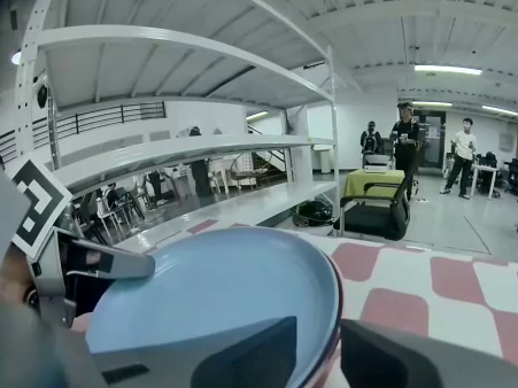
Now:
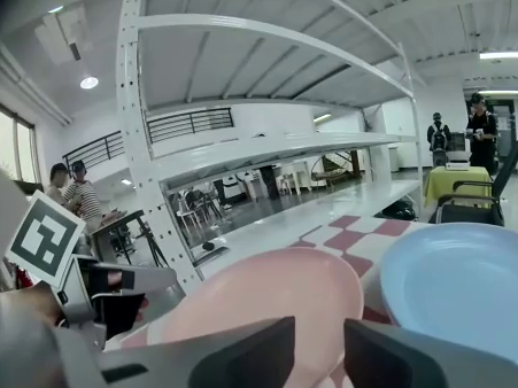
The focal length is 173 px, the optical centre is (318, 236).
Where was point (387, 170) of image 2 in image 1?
[308, 171]
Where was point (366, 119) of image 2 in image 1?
[289, 120]
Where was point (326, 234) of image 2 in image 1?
[175, 240]
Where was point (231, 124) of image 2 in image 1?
[163, 115]
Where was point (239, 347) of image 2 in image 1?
on the gripper
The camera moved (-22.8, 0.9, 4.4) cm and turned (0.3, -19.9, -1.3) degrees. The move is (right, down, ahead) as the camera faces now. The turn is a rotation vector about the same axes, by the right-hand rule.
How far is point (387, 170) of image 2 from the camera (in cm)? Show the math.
In image 1: (308, 171)
Lens distortion: too large to triangulate
Depth: about 189.8 cm
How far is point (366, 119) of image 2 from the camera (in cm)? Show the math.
In image 1: (289, 120)
Lens distortion: too large to triangulate
Depth: about 164.2 cm
